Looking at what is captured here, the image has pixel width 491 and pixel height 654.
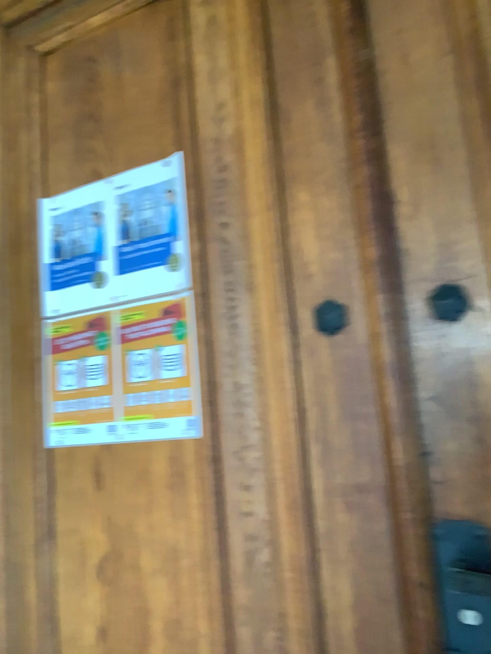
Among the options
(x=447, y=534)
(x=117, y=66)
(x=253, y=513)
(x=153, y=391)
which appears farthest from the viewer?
(x=117, y=66)

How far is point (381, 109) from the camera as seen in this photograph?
98 centimetres

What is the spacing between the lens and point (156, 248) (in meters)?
1.18

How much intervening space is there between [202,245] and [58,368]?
1.55 ft

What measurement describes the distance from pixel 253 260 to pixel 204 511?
1.63 ft

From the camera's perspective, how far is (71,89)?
1.37 m

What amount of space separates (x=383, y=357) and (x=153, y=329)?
496 millimetres

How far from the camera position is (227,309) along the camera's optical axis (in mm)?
1082

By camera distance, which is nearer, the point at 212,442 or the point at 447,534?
the point at 447,534

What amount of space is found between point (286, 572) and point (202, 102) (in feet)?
3.12

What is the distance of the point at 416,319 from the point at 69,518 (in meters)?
0.87

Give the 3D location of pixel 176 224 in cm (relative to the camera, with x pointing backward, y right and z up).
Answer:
(-116, -15, 20)

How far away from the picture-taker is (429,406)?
891 mm

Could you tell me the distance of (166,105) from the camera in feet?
4.00

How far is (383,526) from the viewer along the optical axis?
90 cm

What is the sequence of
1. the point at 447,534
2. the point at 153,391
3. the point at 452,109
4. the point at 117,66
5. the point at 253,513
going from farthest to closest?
the point at 117,66
the point at 153,391
the point at 253,513
the point at 452,109
the point at 447,534

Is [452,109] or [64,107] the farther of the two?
[64,107]

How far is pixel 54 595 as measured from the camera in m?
1.22

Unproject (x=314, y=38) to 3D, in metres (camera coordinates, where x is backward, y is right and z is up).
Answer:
(-1.07, 0.14, 0.55)

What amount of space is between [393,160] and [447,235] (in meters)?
0.17

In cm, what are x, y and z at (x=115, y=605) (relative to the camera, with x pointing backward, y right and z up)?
(-114, -27, -60)

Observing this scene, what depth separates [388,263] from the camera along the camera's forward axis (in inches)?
36.9

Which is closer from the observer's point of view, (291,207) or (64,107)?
(291,207)
